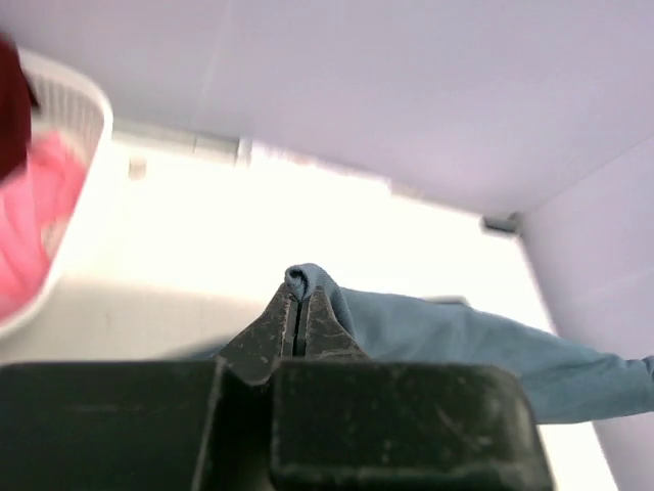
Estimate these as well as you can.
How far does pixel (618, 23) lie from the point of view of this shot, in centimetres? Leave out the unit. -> 57.0
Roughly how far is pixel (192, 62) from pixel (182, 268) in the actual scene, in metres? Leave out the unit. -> 0.289
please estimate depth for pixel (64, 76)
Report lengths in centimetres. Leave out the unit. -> 50.0
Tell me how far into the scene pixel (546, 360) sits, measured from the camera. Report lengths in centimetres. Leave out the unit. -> 30.5
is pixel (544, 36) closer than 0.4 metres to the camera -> No.
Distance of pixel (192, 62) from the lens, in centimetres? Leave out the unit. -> 56.0
